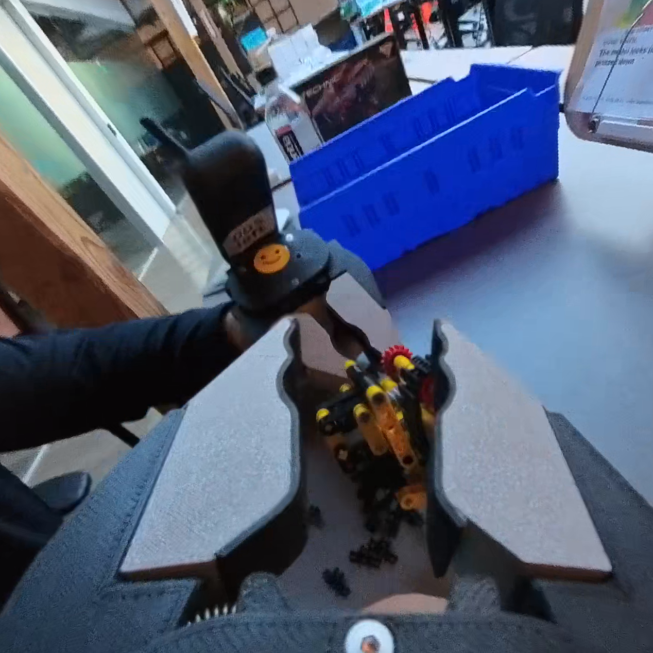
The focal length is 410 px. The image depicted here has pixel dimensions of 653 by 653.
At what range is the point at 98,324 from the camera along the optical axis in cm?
116.1

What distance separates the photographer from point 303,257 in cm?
29.3

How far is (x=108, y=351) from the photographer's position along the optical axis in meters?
0.47

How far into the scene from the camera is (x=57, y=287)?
1095 mm

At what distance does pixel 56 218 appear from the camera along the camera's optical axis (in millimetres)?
1077

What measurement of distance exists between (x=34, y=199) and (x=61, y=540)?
1188 mm

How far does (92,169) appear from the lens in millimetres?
4572

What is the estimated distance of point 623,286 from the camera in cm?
28.9

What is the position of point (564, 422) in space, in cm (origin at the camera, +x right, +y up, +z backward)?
(5.3, -2.1, -8.4)

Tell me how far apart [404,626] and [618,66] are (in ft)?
1.41

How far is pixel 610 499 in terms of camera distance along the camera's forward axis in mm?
66

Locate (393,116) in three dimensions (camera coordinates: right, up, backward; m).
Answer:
(0.096, 0.278, -0.579)

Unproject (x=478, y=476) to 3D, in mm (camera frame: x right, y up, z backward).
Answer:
(29, -28, -72)

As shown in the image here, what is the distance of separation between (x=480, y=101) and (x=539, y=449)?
620 mm

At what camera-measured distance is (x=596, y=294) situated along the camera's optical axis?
295 millimetres
